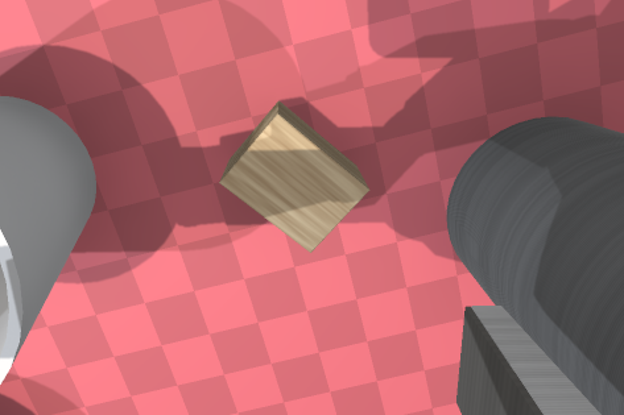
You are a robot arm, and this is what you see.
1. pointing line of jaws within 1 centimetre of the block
nope
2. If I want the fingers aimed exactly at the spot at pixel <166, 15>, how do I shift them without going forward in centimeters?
2.7 left and 6.9 up
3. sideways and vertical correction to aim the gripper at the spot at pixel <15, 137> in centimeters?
5.9 left and 3.5 up
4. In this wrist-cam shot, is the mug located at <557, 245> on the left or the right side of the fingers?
right
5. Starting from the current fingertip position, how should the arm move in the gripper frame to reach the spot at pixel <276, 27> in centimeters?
1.1 right, 6.5 up and 9.1 forward
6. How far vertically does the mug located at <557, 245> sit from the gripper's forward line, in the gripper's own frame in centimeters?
1.1 up
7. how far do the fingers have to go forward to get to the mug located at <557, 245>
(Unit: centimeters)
2.8
